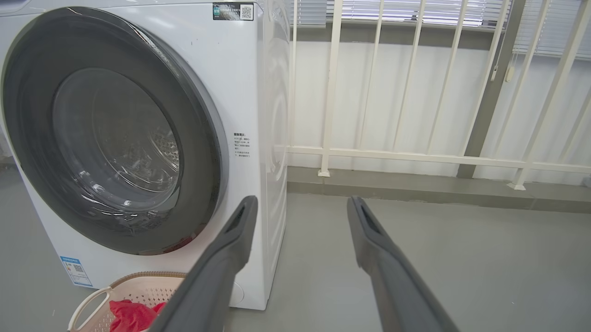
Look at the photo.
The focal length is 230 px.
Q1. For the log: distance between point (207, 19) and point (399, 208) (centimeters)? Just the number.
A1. 107.4

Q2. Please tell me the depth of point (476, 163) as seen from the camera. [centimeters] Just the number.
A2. 118.2

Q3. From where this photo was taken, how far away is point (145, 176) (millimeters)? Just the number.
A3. 503

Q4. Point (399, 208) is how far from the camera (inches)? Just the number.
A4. 42.7

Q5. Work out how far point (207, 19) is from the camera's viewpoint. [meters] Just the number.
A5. 0.350

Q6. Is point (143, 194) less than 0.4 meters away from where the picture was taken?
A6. no

